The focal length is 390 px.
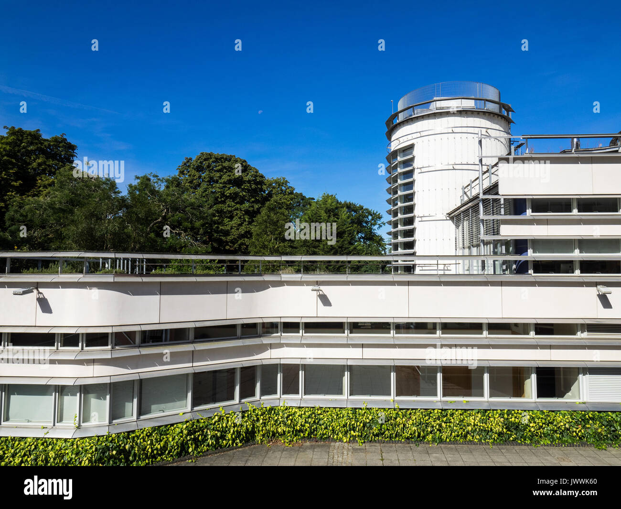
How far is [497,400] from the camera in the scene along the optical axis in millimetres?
15828

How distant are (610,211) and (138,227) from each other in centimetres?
3006

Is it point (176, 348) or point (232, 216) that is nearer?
point (176, 348)

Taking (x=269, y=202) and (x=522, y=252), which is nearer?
(x=522, y=252)

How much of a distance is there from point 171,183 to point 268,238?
13.7 metres

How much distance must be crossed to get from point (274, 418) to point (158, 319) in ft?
19.9

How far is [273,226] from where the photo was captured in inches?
1341

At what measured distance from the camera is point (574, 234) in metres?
16.1

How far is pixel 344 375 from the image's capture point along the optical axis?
1630 cm

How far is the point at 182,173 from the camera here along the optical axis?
54.5 meters

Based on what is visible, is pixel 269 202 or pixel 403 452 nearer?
pixel 403 452

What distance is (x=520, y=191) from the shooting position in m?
16.4

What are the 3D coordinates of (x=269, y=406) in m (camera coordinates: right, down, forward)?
(-1.67, 6.24, 15.96)

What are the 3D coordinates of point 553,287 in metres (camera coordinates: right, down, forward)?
(9.70, 1.33, 15.57)

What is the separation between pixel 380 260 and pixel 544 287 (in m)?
6.60

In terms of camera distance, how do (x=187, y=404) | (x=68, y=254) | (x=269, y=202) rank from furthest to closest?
(x=269, y=202), (x=187, y=404), (x=68, y=254)

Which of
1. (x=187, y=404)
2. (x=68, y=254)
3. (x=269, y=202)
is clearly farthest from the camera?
(x=269, y=202)

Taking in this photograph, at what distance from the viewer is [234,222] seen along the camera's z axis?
4641 centimetres

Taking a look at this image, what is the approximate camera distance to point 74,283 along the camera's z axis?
516 inches

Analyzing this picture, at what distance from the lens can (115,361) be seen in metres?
13.4

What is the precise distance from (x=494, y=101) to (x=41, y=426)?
158 feet

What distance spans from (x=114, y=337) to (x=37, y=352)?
252 cm

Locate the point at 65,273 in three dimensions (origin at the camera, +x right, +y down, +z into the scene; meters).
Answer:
(-8.28, 0.65, 13.19)
